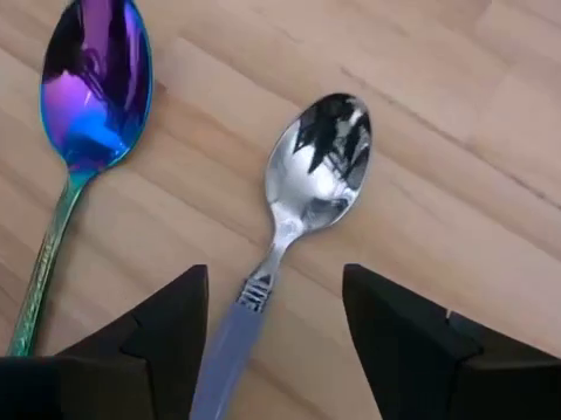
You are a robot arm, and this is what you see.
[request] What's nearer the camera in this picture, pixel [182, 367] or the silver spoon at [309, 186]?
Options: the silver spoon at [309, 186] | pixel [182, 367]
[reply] pixel [182, 367]
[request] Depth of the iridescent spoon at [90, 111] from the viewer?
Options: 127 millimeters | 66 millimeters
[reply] 127 millimeters
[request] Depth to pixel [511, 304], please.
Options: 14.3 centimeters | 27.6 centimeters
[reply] 14.3 centimeters
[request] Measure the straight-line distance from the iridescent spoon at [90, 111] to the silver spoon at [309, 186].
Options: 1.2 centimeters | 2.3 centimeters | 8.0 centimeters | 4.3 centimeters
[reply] 8.0 centimeters
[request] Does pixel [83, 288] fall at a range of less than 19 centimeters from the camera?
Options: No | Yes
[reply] Yes
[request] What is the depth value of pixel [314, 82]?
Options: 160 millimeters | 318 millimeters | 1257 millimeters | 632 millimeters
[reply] 160 millimeters
